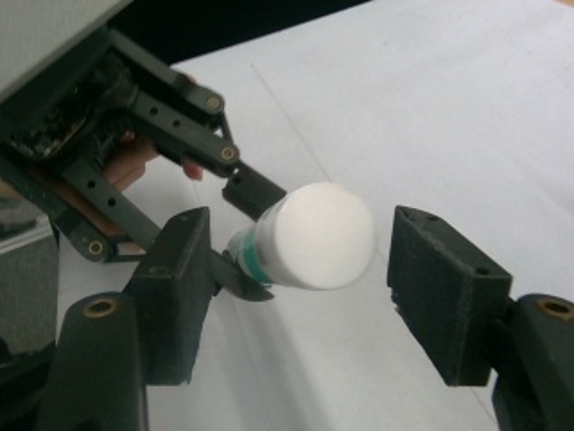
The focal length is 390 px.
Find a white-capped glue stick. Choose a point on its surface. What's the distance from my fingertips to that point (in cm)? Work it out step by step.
Where the fingertips would meet: at (297, 237), depth ≈ 11.2 cm
White-capped glue stick: at (305, 246), depth ≈ 10.4 cm
Forward = object depth - fingertip depth = 10.4 - 11.2 = -0.8 cm
Right of the fingertips ≈ 0.2 cm
Down from the fingertips ≈ 0.2 cm
Distance = sqrt(forward^2 + right^2 + down^2) = sqrt((-0.8)^2 + 0.2^2 + 0.2^2) = 0.8 cm
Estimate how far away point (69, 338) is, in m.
0.06
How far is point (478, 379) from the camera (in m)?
0.07
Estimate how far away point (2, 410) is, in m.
0.06
